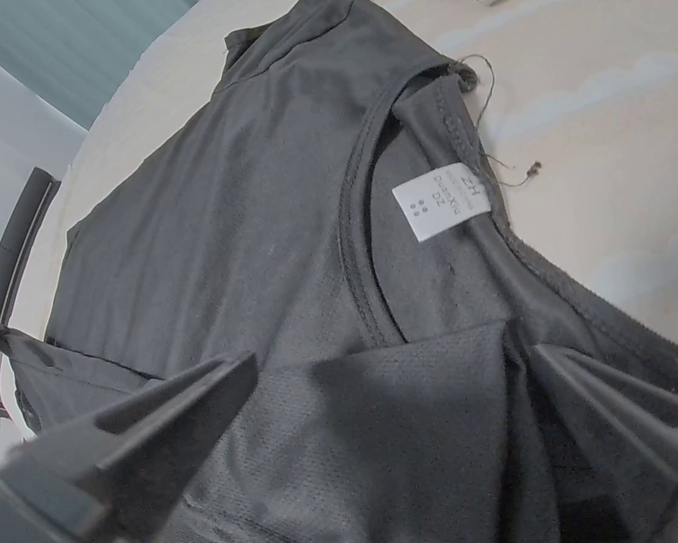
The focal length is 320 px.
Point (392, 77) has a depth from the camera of 13.4 cm.
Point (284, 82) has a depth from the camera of 20.0 cm.
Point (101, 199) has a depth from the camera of 43.1 cm.
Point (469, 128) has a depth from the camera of 10.8 cm.
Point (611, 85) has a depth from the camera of 8.7 cm.
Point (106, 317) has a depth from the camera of 24.6 cm.
